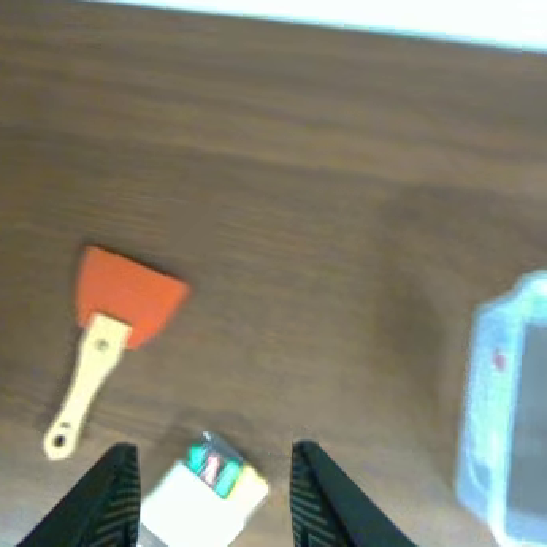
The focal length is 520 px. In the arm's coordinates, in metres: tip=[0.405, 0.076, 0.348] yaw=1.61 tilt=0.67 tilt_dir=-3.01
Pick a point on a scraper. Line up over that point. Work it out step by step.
Scraper: at (113, 343)
Going straight down, the gripper lands at: (247, 412)
Gap right in the picture: about -0.116 m
Gap up in the picture: about 0.058 m
Picture right, in the arm's axes = (cos(yaw), sin(yaw)) = (cos(1.61), sin(1.61)) = (-0.039, 0.999)
Picture up, in the arm's axes = (-sin(yaw), cos(yaw)) = (-0.999, -0.039)
Move = gap right * picture right + gap up * picture up = -0.116 * (-0.039, 0.999) + 0.058 * (-0.999, -0.039) = (-0.053, -0.118) m
Goal = tip + move = (0.405, 0.076) + (-0.053, -0.118) = (0.352, -0.042) m
Distance to move = sqrt((-0.053)^2 + (-0.118)^2) = 0.129 m
Already lined up (within 0.02 m)? 0.129 >= 0.02, so no
